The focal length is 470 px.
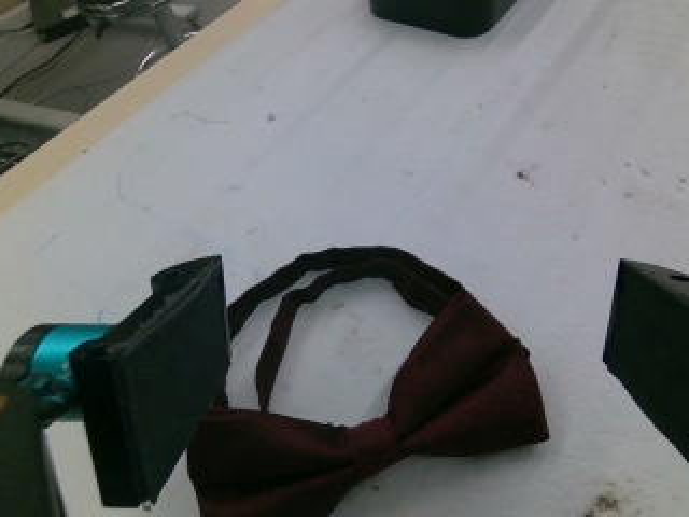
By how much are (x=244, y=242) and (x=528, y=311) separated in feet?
0.460

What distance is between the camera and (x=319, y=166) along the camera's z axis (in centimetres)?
26.2

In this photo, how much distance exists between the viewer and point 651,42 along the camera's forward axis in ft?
0.893

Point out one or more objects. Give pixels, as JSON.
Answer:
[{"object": "dark red bow tie", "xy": [463, 393]}]

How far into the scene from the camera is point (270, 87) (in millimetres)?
312

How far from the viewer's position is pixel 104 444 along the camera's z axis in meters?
0.063

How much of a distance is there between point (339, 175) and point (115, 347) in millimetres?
204

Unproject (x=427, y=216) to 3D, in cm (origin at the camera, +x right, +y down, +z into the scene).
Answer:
(4.1, -2.1, 22.9)

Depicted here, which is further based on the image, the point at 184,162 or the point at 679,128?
the point at 184,162

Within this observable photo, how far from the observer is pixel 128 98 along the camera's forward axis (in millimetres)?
370

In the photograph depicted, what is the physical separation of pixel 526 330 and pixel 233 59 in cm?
27.6

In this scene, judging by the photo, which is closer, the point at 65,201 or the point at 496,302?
the point at 496,302

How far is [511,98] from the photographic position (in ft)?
0.872

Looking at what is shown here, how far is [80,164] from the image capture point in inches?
11.83

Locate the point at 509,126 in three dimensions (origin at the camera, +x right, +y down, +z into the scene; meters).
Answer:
(0.092, -0.073, 0.254)

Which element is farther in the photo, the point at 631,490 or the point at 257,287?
the point at 257,287

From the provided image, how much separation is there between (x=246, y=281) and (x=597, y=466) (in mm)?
164

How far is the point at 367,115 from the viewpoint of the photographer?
0.279m
